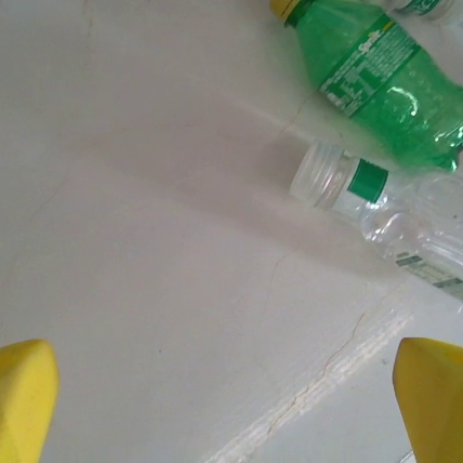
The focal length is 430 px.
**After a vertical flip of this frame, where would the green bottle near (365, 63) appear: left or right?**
right

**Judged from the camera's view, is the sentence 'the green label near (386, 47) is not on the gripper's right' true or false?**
false

